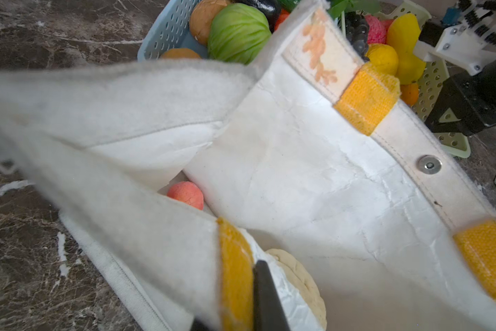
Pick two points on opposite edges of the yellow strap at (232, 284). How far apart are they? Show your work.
Real size: about 1.0 cm
Edge pixels: (222, 284), (252, 284)
Size in pixels = 252 - 222 = 30 px
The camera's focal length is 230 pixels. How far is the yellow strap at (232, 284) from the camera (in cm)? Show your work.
Depth = focal length * real size / size in pixels = 230 * 1.0 / 30 = 7.7 cm
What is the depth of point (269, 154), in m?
0.22
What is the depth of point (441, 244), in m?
0.18
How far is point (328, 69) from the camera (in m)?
0.14
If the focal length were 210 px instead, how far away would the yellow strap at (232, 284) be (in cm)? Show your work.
Depth = focal length * real size / size in pixels = 210 * 1.0 / 30 = 7.0 cm
